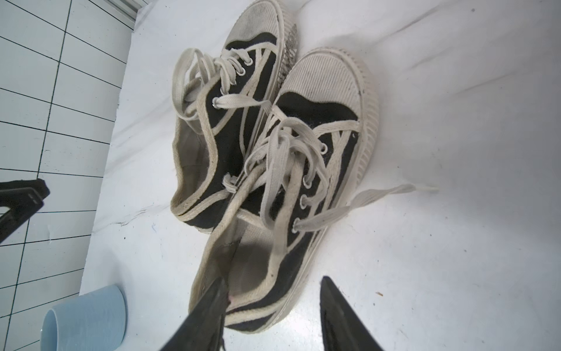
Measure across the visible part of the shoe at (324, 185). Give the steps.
True size ≈ 20.3 cm
Edges: (254, 332), (372, 87)
Size in the image = √((372 - 254)² + (332 - 87)²) = 272 px
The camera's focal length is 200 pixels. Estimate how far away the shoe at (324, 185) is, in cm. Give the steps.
Depth = focal length × true size / size in the image = 200 × 20.3 / 272 = 14.9 cm
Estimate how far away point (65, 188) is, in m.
0.445
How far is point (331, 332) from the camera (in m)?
0.076
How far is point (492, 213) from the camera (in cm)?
13.0
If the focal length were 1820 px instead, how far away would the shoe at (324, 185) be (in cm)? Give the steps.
Depth = focal length × true size / size in the image = 1820 × 20.3 / 272 = 135.8 cm
